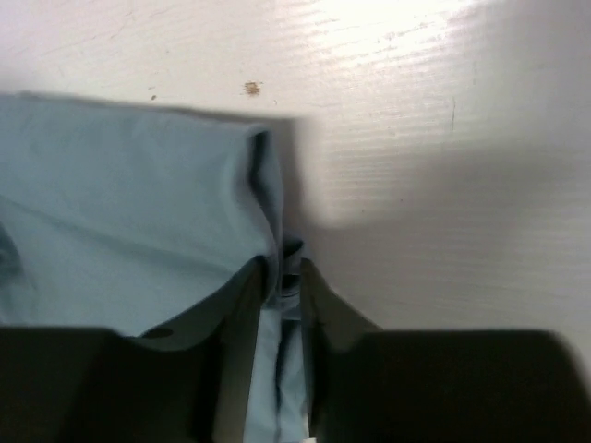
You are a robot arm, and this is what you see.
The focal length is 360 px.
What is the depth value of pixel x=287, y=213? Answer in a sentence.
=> The distance from the camera to pixel x=287, y=213 is 16.1cm.
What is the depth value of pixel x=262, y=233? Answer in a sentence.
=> The distance from the camera to pixel x=262, y=233 is 14.8cm.
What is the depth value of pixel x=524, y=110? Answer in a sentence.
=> The distance from the camera to pixel x=524, y=110 is 10.3cm.
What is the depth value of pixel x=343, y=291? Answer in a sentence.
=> The distance from the camera to pixel x=343, y=291 is 16.7cm.
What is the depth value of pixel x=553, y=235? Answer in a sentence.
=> The distance from the camera to pixel x=553, y=235 is 11.5cm.
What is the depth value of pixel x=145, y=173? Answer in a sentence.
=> The distance from the camera to pixel x=145, y=173 is 16.6cm.
